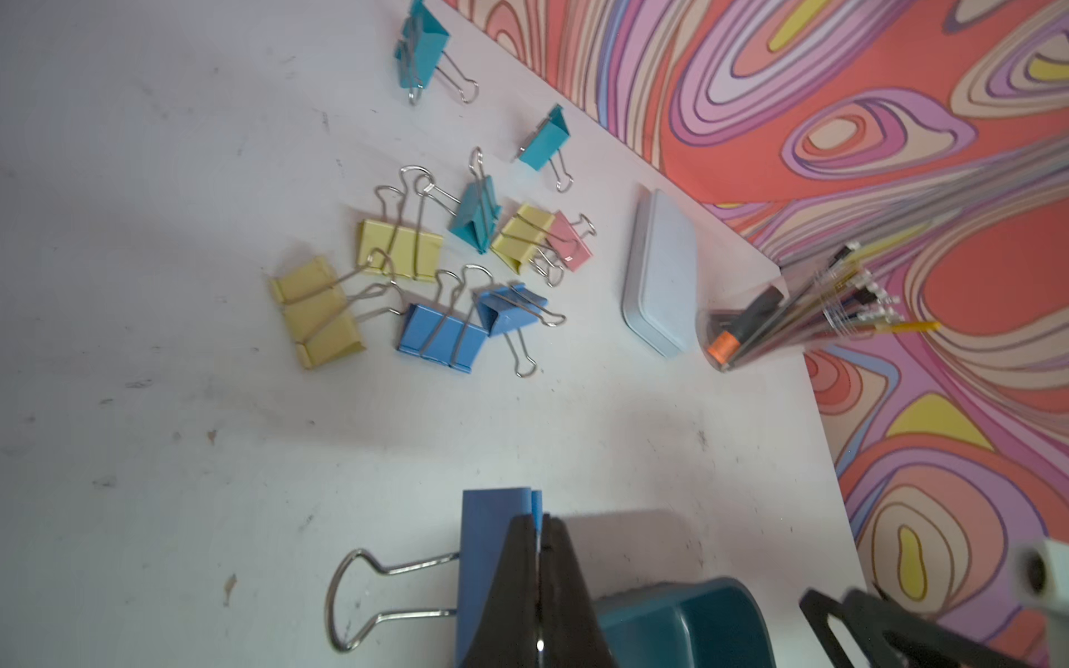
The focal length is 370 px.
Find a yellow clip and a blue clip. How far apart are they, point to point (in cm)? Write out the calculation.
Yellow clip: pixel (518, 240), depth ≈ 30.8 cm
Blue clip: pixel (506, 304), depth ≈ 28.2 cm
Offset across the image ≈ 5.2 cm
Depth offset = 30.8 - 28.2 = 2.6 cm
Distance = √(offset across the image² + depth offset²) = √(5.2² + 2.6²) = 5.8 cm
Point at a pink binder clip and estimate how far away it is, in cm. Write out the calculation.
Location: (565, 240)
Edge pixels: (556, 214), (588, 258)
Apparent span = √((588 - 556)² + (258 - 214)²) = 54 px
Actual span ≈ 4.9 cm
Distance = focal length · actual span / apparent span = 370 · 4.9 / 54 = 33.6 cm
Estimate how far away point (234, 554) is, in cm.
16.7
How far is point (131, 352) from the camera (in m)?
0.167
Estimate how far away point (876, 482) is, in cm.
62.2
